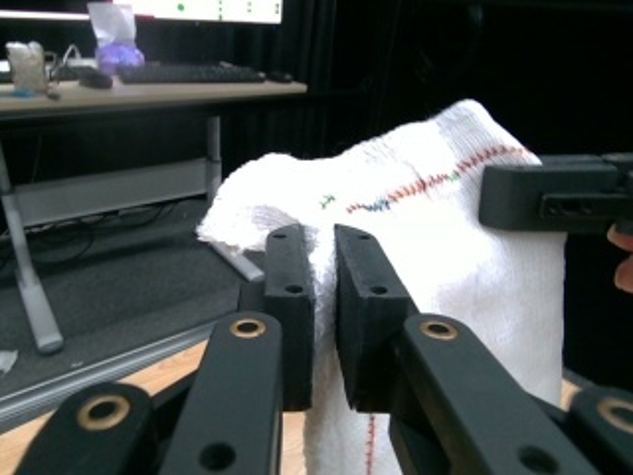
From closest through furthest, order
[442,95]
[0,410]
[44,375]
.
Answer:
[0,410] < [44,375] < [442,95]

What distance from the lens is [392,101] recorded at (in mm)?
1439

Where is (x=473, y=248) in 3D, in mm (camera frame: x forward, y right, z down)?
(154, 54, 4)

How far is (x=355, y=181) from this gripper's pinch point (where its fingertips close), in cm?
3.3

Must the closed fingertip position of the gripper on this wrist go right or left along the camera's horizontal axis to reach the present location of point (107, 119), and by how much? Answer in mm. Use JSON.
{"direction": "left", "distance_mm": 473}

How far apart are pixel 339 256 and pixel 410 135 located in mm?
82

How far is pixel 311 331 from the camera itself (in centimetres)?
8.0

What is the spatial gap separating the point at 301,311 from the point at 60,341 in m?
1.41

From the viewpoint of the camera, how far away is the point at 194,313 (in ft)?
4.80

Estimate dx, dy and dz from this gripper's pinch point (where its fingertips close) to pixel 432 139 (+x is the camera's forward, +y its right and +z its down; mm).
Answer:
(50, 43, -38)

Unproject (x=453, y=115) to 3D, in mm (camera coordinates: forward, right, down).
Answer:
(167, 51, -46)

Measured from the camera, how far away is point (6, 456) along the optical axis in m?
0.33

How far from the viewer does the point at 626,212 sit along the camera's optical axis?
150 mm

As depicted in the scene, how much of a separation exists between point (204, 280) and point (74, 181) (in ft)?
1.94

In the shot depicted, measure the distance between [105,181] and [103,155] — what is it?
0.773 feet

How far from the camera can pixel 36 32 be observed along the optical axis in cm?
122.2

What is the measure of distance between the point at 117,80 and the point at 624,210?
1.31m

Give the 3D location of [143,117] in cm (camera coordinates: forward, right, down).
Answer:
(98.8, -41.4, -28.6)

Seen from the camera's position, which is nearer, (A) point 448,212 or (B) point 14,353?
(A) point 448,212

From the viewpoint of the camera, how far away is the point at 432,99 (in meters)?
1.41

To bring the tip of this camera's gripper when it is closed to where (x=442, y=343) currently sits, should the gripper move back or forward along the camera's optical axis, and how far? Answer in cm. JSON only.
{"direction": "back", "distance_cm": 4.2}

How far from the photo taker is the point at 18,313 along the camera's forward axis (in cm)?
134.7

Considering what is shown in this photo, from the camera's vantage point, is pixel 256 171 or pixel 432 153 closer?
pixel 256 171

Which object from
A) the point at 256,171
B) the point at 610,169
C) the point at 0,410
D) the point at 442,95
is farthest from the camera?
the point at 442,95

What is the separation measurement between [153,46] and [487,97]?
115.8 cm

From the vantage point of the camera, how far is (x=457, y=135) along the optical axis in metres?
0.17

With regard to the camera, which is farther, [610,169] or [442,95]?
[442,95]
